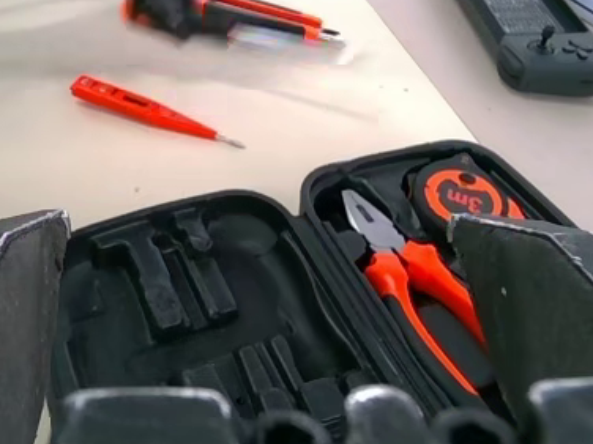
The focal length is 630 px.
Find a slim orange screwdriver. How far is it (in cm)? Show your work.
Position in the image: (92, 90)
Edge pixels: (72, 83), (243, 147)
Apparent span = √((243 - 72)² + (147 - 83)²) = 183 px
Real span ≈ 12.1 cm
Depth = focal length × real span / apparent span = 630 × 12.1 / 183 = 41.7 cm
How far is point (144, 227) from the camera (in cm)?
32.5
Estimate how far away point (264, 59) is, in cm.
48.1
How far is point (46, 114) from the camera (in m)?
0.413
